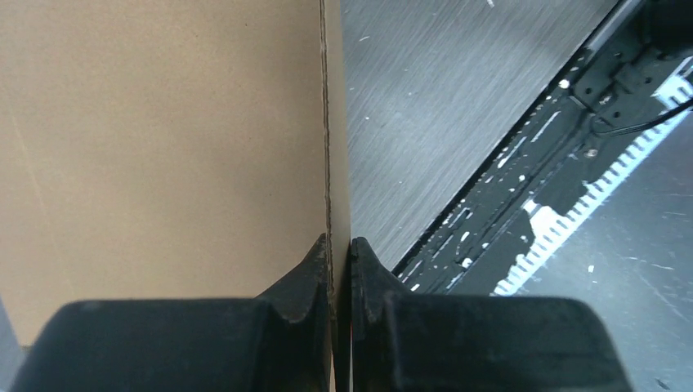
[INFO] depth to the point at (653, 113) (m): 0.356
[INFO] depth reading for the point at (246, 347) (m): 0.032
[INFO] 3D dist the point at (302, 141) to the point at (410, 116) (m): 0.204
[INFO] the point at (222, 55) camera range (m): 0.187
